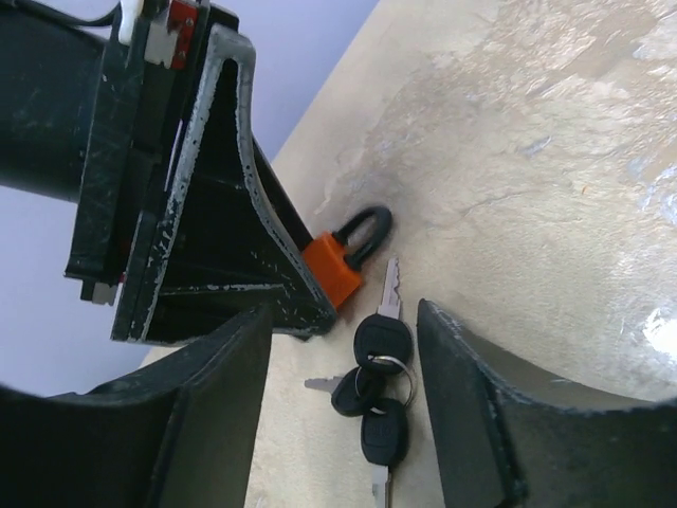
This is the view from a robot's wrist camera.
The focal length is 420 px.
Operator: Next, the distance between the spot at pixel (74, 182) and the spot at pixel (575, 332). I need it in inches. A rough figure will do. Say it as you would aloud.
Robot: Six inches.
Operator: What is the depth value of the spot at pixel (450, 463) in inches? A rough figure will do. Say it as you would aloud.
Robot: Four inches.
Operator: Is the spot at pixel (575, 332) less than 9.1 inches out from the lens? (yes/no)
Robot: Yes.
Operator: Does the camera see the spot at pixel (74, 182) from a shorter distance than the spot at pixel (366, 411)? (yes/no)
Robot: Yes.
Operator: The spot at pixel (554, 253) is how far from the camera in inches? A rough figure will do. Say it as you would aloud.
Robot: Five inches.
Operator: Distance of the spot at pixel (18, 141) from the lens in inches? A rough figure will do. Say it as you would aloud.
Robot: Five inches.
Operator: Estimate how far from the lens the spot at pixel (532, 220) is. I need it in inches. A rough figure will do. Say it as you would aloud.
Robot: Six inches.
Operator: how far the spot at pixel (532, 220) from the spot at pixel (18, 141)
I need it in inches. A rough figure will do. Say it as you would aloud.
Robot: Six inches.
